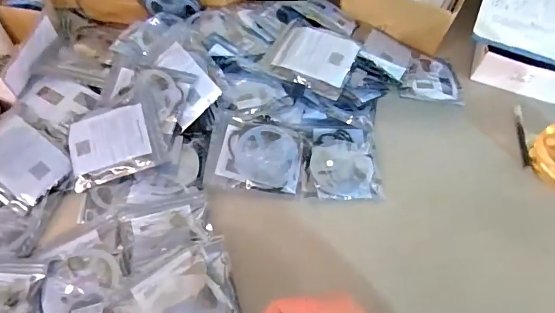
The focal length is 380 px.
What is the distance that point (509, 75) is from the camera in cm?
70.8

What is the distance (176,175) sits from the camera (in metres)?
0.60

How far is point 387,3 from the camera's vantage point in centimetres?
84.8

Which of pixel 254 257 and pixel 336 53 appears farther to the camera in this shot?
pixel 336 53

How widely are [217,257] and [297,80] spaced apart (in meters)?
0.31

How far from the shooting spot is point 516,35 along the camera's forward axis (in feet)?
2.34

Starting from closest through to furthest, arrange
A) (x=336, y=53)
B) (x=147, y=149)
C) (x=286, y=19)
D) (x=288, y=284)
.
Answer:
1. (x=288, y=284)
2. (x=147, y=149)
3. (x=336, y=53)
4. (x=286, y=19)

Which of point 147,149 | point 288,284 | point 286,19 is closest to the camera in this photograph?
point 288,284

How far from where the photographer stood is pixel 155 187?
58.5cm

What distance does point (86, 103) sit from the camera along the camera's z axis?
0.63 m

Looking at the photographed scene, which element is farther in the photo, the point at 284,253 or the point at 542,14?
the point at 542,14

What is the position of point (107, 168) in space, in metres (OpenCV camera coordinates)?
(-0.253, 0.018, 0.570)

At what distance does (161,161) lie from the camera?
1.906 feet

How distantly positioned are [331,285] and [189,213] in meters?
0.23

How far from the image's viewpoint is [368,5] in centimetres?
86.7

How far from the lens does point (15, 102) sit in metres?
0.62

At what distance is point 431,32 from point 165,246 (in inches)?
25.83

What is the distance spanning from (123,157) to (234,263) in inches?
8.98

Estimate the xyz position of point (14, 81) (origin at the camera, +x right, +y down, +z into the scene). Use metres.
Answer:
(-0.430, -0.122, 0.626)

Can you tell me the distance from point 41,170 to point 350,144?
0.48 meters

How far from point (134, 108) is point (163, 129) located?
2.32 inches

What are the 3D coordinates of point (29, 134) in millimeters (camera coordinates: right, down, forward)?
(-373, -33, 577)
